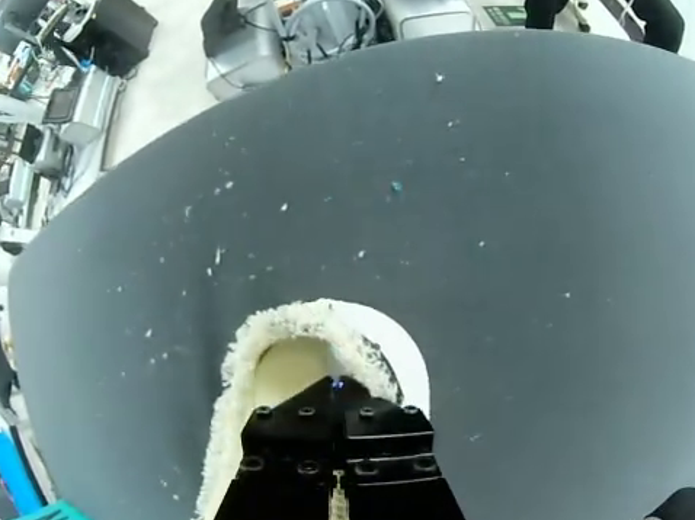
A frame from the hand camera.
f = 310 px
Depth reading at the table seen at x=560, y=204? [centimetres] Digits only.
12.2
distance from pixel x=486, y=183 to the table seen at x=560, y=204? [centimetres] Digits only.
4.1
I'd like the distance from the camera to pixel x=320, y=23. [centimetres] Digits only.
72.1
Camera-to-pixel x=324, y=112 range? [centimetres] Digits only.
15.0
Please tell me the depth of pixel x=457, y=278 as seen from the camera. [centimetres] Digits only.
13.0
